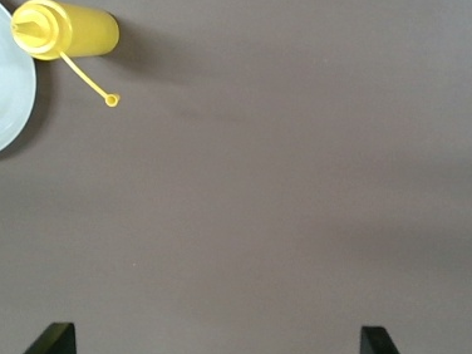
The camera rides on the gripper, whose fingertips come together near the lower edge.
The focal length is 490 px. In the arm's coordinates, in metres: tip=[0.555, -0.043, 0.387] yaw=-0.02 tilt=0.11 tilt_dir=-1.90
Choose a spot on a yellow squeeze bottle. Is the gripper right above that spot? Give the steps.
Yellow squeeze bottle: at (52, 29)
Spot straight below the gripper: (252, 136)
Gap right in the picture ~ -0.149 m
Gap up in the picture ~ 0.112 m
Picture right, in the arm's axes = (cos(yaw), sin(yaw)) = (cos(-0.02), sin(-0.02)) = (1.000, -0.020)
Picture up, in the arm's axes = (-sin(yaw), cos(yaw)) = (0.020, 1.000)
Move = gap right * picture right + gap up * picture up = -0.149 * (1.000, -0.020) + 0.112 * (0.020, 1.000) = (-0.147, 0.115) m
Target = tip + move = (0.555, -0.043) + (-0.147, 0.115) = (0.408, 0.072) m
Distance to move = sqrt((-0.147)**2 + 0.115**2) = 0.187 m
Lined up (within 0.02 m)? 0.187 >= 0.02, so no
